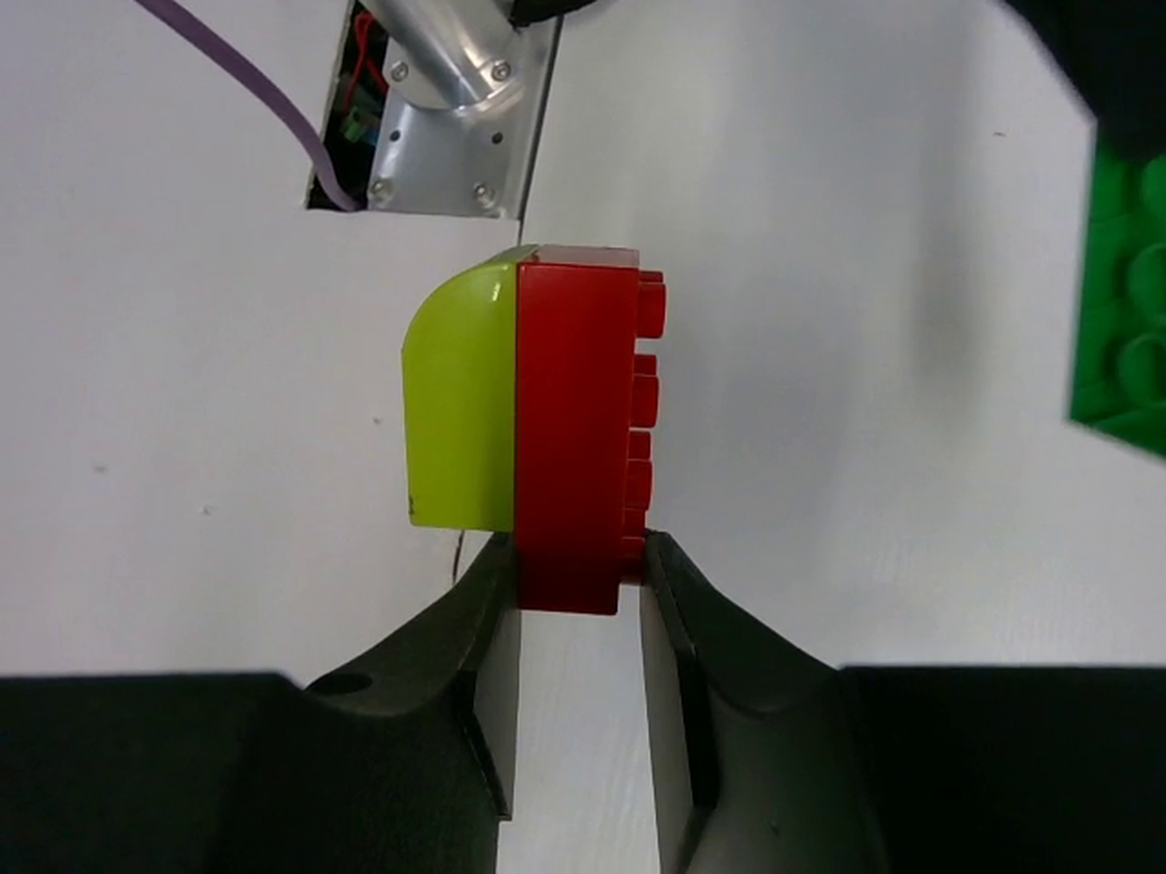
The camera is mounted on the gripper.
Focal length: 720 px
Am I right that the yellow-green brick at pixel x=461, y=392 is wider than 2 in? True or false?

False.

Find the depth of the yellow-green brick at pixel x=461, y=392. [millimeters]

120 mm.

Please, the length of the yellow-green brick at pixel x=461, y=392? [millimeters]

45 mm.

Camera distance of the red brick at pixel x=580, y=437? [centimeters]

12.0 cm.

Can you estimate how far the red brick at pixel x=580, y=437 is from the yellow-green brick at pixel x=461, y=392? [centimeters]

2.1 cm.

